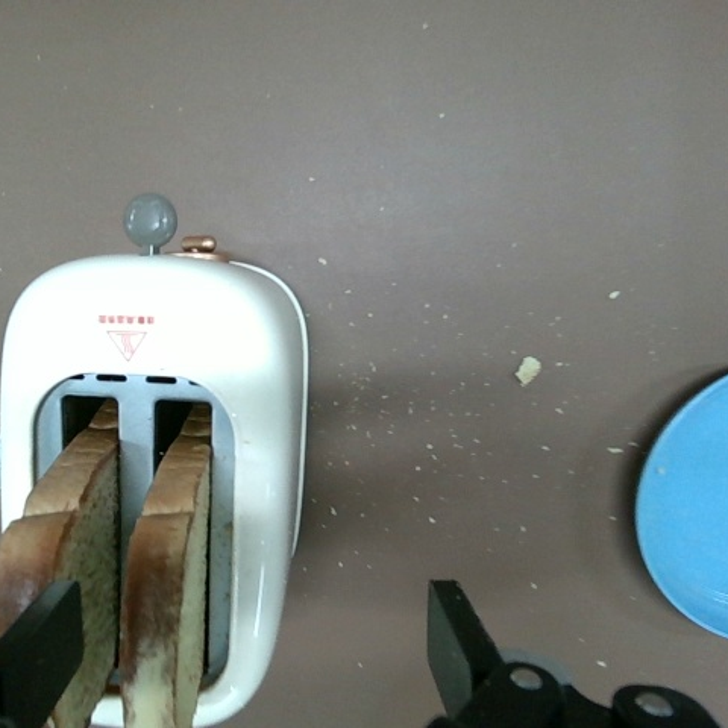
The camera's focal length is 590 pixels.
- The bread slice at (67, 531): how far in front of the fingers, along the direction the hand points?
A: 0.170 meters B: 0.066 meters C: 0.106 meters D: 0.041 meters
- D
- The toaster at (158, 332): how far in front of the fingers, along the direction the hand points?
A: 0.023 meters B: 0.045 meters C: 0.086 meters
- C
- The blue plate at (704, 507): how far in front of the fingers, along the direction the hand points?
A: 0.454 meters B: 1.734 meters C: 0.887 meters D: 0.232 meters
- D
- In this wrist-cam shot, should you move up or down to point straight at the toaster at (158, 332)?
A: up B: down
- A
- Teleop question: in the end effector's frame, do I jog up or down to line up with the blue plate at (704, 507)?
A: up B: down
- B
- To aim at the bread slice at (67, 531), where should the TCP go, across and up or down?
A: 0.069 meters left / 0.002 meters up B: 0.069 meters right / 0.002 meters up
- A
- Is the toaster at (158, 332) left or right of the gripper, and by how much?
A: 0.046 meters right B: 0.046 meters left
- B
